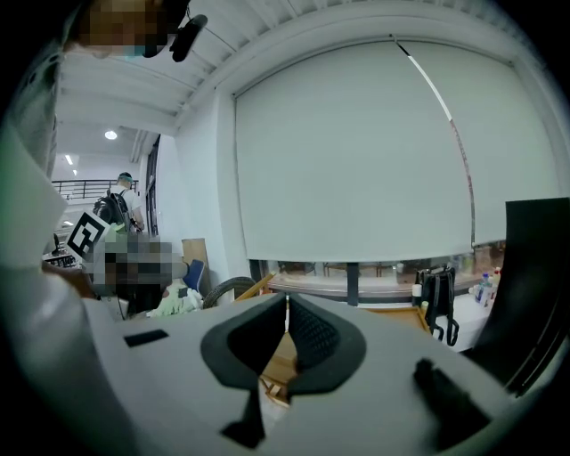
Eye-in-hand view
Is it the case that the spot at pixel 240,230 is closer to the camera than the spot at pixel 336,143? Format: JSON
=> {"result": false}
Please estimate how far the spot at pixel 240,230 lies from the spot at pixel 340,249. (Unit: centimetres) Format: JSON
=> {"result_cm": 86.6}
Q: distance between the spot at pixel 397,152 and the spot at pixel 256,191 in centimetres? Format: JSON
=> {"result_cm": 104.3}
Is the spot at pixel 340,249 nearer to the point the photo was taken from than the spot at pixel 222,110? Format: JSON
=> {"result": true}
